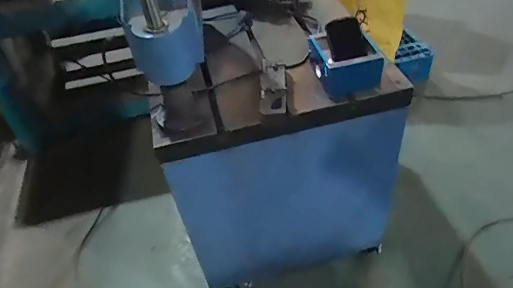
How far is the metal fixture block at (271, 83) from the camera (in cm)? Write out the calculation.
Edge pixels: (265, 58), (264, 115)
Actual size: about 12.9 cm
Size in pixels = sqrt((265 - 264)^2 + (115 - 58)^2) = 57 px
Focal length: about 410 px
Distance = focal length * actual size / size in pixels = 410 * 12.9 / 57 = 92.8 cm
